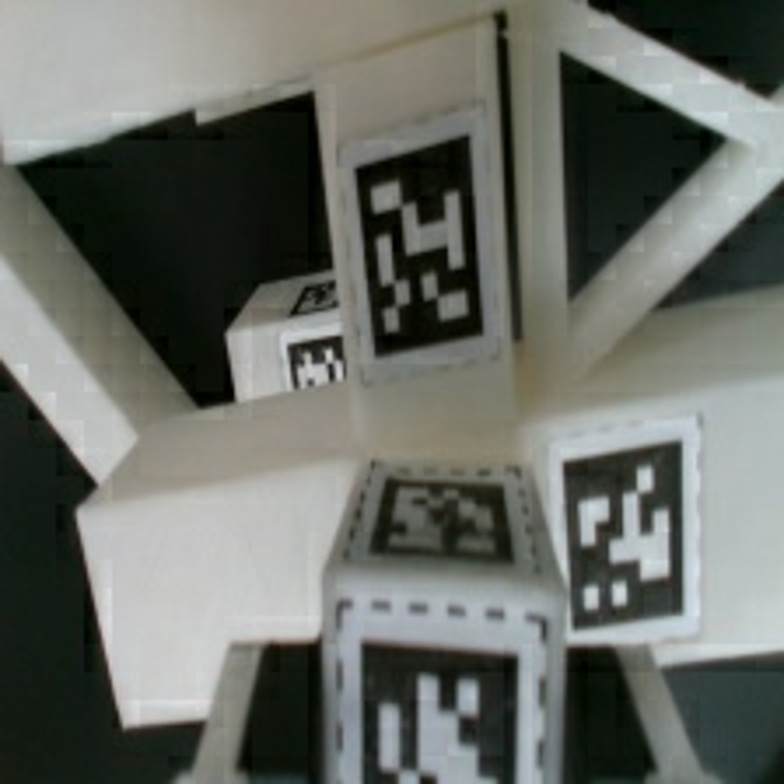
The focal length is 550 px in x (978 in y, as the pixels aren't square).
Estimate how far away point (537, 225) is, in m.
0.104
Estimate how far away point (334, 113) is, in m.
0.097
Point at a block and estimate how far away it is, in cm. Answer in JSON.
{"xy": [442, 645], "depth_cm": 6.5}
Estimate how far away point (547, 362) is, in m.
0.108
